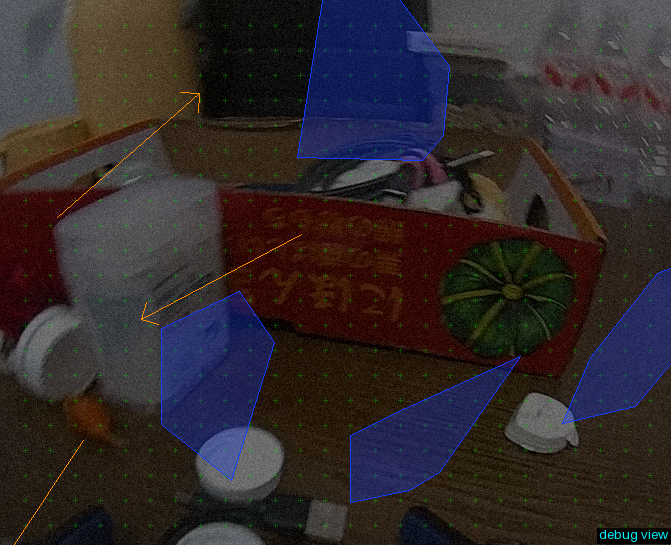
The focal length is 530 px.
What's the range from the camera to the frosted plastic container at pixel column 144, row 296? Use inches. Roughly 7.2 inches
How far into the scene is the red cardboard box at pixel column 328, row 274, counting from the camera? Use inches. Roughly 9.4 inches
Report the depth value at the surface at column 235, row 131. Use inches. Roughly 17.8 inches
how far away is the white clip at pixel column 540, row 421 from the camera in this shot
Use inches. Roughly 7.8 inches
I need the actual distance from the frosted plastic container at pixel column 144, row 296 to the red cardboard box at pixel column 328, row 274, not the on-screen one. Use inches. Roughly 3.4 inches
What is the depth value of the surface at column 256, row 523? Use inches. Roughly 6.1 inches
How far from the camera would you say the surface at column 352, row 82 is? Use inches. Roughly 22.7 inches
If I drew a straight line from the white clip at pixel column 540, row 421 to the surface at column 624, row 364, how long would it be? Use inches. Roughly 3.7 inches
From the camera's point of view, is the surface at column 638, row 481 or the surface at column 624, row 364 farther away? The surface at column 624, row 364
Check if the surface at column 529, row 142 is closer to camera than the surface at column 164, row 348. No
